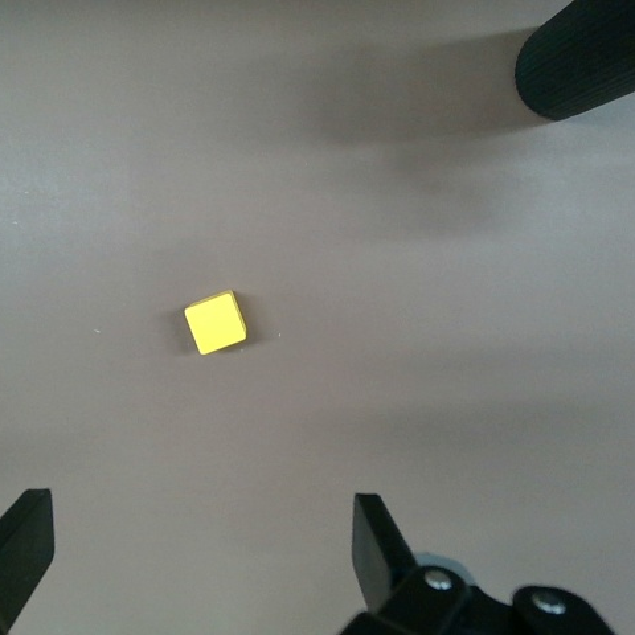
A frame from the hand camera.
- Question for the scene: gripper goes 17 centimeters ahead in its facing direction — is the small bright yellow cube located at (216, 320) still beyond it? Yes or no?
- yes
